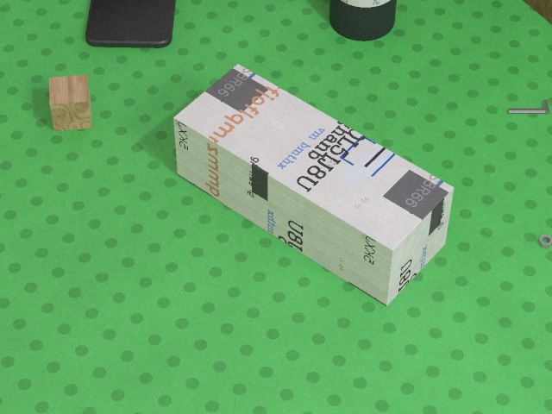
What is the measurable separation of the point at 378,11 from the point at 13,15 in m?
0.332

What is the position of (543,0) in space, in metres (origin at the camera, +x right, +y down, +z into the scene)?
(0.242, -0.187, 1.243)

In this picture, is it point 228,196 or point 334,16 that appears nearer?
point 228,196

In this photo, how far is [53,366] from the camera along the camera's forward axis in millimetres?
1005

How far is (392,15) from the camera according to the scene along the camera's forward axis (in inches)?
48.46

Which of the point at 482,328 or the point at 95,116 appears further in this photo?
the point at 95,116

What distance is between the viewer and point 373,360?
3.314ft

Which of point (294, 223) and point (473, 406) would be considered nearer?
point (473, 406)

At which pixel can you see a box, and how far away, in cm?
(313, 182), 103.1 cm

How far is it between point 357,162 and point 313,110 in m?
0.064

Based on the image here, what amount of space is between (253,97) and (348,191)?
12.2cm

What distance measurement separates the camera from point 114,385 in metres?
0.994

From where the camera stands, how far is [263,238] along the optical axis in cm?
108.4

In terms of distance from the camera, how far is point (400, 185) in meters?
1.029

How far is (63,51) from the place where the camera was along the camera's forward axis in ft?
4.011

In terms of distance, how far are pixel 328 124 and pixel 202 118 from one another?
3.87 inches

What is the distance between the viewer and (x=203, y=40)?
1232 millimetres

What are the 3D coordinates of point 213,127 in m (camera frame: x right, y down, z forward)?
(-0.049, -0.062, 1.067)
